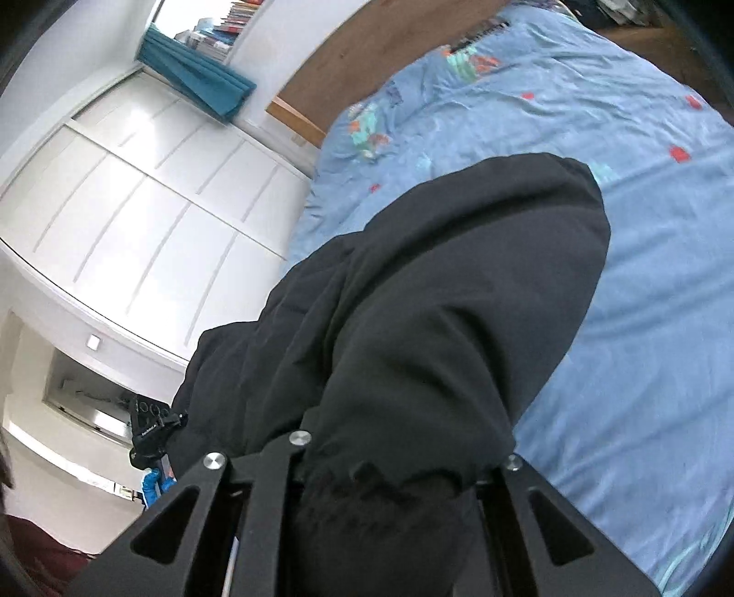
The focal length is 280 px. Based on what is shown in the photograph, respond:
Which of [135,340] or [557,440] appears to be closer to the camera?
[557,440]

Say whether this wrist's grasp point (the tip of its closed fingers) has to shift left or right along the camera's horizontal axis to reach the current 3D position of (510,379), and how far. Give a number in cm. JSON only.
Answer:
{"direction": "right", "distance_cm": 4.7}

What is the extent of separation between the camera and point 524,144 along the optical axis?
429mm

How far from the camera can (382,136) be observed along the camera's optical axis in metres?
1.004

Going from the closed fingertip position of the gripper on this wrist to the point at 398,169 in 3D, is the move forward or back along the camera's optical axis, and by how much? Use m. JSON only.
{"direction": "forward", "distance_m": 0.645}

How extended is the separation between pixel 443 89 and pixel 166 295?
1290 mm

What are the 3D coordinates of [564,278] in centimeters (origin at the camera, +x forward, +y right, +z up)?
(9.0, 7.8, 1.2)

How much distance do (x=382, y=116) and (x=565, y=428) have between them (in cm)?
123.9

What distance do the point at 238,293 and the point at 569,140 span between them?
3.858 feet

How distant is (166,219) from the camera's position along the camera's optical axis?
2.920 feet

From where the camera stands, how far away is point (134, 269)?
30.04 inches

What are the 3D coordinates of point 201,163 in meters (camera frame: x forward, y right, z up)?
(1.053, -0.778, 0.699)

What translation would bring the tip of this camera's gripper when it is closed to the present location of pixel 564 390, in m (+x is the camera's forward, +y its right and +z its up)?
(0.100, 0.205, -0.046)

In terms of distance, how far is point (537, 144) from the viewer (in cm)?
39.9

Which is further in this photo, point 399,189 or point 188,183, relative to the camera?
point 188,183

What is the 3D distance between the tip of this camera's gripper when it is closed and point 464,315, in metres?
0.065

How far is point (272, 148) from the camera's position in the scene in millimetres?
1461

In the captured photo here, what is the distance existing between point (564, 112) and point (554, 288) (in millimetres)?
600

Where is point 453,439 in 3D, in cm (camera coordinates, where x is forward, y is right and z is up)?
(6.6, 2.3, -3.4)

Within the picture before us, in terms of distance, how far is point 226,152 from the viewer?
1178mm

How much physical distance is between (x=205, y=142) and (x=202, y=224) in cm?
51.6

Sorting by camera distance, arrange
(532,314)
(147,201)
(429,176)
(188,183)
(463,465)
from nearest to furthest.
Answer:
(463,465) < (532,314) < (429,176) < (147,201) < (188,183)

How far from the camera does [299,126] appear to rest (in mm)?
1399

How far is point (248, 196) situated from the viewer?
4.019 ft

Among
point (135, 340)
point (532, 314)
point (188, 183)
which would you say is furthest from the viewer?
point (188, 183)

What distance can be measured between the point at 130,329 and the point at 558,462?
111.2 cm

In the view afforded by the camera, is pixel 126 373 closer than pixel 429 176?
No
